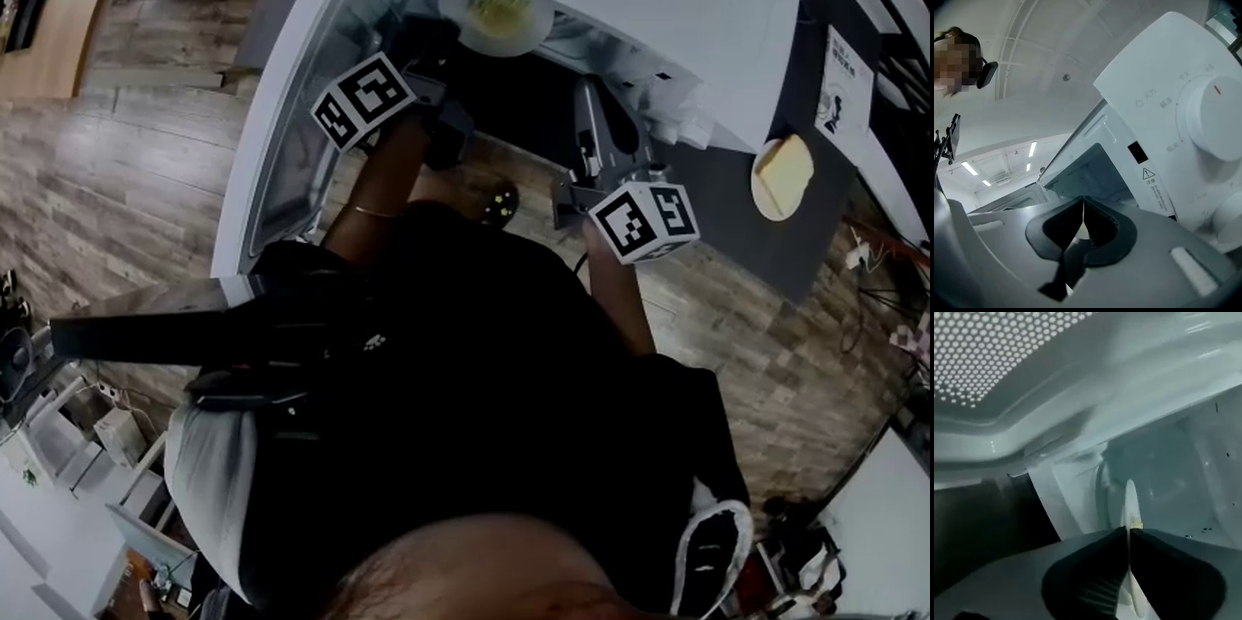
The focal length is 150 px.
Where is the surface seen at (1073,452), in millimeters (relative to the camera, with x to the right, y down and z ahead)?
(-11, -10, 114)

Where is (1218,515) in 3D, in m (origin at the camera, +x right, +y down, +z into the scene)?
(0.290, 0.121, 0.248)

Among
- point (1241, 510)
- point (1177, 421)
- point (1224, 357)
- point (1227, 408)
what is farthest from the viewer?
point (1177, 421)

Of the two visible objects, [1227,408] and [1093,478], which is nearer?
[1227,408]

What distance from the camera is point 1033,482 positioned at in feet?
0.443

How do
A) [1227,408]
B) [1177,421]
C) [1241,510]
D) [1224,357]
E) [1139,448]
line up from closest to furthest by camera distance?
[1224,357]
[1227,408]
[1241,510]
[1177,421]
[1139,448]

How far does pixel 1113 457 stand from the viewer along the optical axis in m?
0.348

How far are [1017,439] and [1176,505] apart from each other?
359 mm

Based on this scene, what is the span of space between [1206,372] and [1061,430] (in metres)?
0.087

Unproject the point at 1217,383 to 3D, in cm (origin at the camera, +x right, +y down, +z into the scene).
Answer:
(8.3, -5.6, 6.6)

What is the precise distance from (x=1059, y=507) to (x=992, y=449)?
0.075 metres

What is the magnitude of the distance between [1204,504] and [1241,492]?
0.153 metres

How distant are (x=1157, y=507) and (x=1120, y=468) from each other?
0.438 feet

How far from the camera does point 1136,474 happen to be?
336 mm

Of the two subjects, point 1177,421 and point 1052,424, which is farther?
point 1177,421

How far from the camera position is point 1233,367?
0.166 ft

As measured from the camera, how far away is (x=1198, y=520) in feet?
0.968

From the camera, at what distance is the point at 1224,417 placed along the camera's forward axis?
11.1 cm

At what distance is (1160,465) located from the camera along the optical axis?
0.314 m

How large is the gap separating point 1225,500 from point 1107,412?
30.5 cm

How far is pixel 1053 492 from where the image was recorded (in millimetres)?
130

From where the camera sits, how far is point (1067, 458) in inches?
4.95
